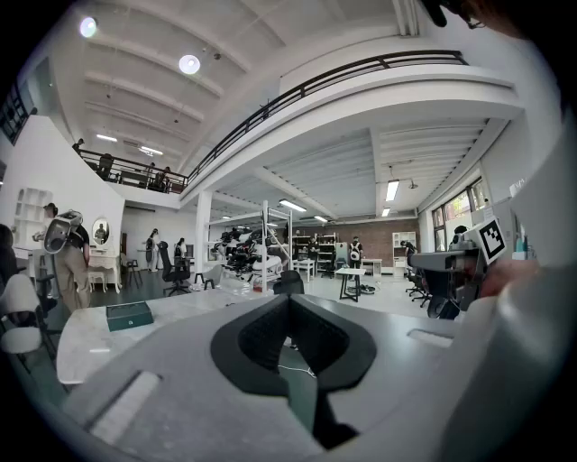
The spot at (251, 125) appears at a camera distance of 2.45 m.
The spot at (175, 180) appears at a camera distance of 4.54 m.
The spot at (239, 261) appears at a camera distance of 1.99 m.
